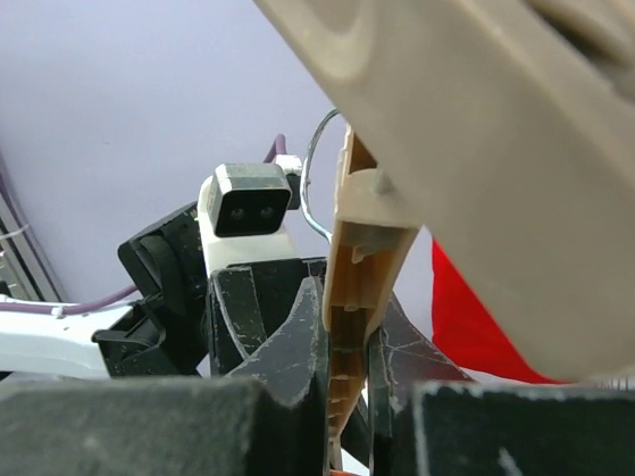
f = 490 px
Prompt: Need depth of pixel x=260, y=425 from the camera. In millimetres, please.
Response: 34 millimetres, roughly.

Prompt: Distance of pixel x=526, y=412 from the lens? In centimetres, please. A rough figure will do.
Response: Maybe 3 centimetres.

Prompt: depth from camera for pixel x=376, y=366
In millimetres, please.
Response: It's 84 millimetres away.

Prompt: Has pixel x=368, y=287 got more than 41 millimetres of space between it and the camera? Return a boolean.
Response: True

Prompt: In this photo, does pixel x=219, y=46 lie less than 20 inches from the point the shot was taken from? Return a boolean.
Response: False

